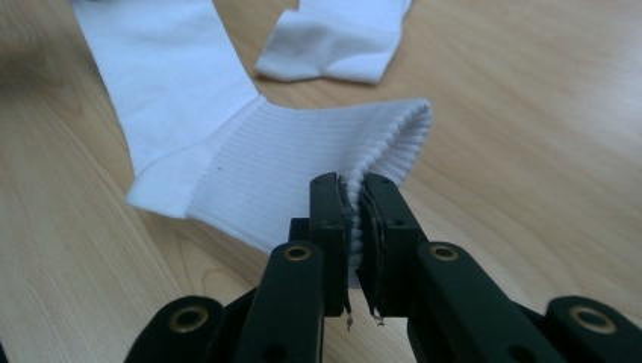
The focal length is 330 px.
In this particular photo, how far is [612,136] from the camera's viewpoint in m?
0.196

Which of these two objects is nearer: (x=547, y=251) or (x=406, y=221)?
(x=406, y=221)

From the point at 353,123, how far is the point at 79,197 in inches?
7.65

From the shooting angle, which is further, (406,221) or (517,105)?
(517,105)

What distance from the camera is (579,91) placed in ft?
0.702

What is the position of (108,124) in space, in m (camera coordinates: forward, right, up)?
(0.241, -0.156, 0.042)

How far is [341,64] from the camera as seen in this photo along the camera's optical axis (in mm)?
230

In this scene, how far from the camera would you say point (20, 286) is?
7.42 inches

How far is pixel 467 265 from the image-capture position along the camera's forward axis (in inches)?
2.57

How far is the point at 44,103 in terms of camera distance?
0.258 m

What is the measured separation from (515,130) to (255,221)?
0.571 feet

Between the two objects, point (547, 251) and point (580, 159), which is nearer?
point (547, 251)

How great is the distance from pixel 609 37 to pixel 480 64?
0.308ft

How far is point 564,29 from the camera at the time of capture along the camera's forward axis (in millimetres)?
242

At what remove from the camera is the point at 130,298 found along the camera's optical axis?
179 millimetres

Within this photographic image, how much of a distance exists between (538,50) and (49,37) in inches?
16.23

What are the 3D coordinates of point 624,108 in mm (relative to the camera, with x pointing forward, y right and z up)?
(205, 190, 46)
